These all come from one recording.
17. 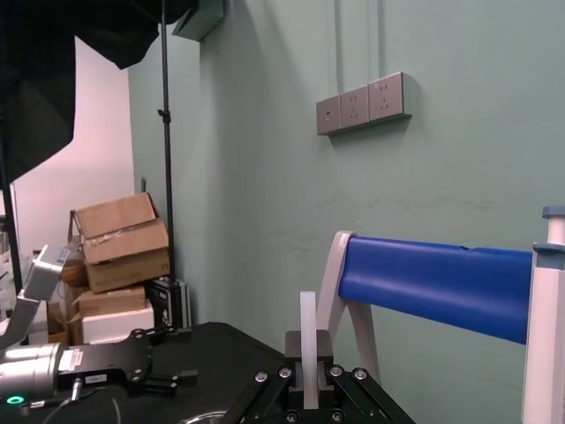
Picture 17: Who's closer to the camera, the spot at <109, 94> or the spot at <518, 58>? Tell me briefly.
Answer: Going with the spot at <518, 58>.
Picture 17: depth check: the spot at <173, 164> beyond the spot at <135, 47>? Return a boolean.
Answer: True
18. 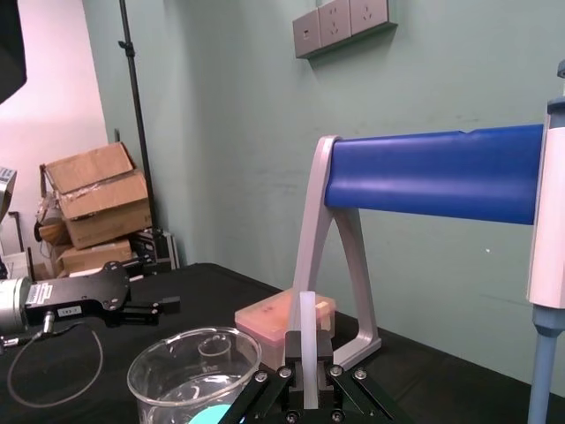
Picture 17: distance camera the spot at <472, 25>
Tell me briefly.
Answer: It's 0.630 m away.
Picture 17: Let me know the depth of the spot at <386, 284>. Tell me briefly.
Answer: It's 0.346 m away.
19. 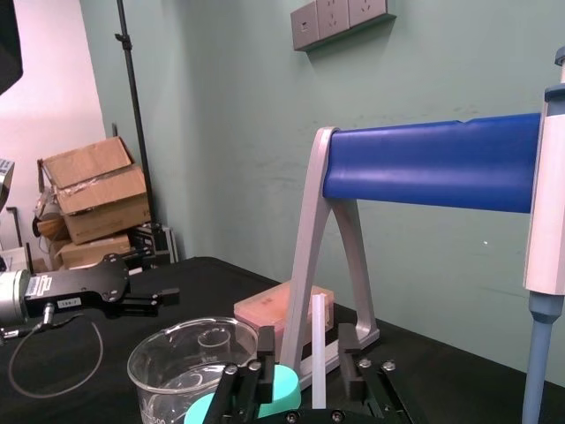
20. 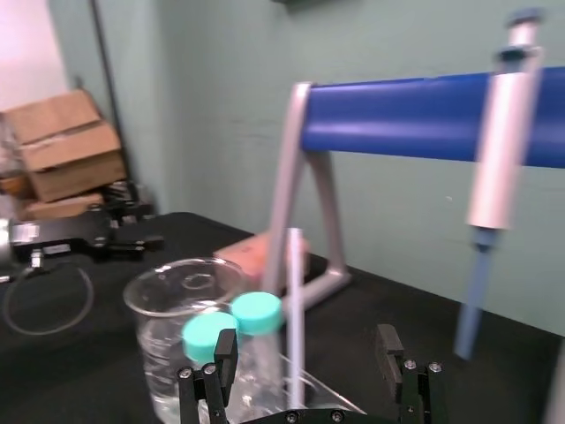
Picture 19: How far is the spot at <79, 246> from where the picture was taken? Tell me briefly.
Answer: The camera is 1.624 m from the spot at <79, 246>.
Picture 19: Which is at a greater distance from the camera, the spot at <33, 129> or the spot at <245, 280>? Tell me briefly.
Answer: I think the spot at <33, 129>.
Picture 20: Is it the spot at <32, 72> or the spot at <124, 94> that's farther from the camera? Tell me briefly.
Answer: I think the spot at <32, 72>.
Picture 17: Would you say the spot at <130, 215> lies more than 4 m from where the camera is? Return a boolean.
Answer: False
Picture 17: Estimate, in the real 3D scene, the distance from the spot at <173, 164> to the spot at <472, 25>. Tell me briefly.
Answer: I'd say 1.550 m.
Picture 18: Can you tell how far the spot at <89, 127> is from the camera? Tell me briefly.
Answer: Roughly 2.312 m from the viewpoint.
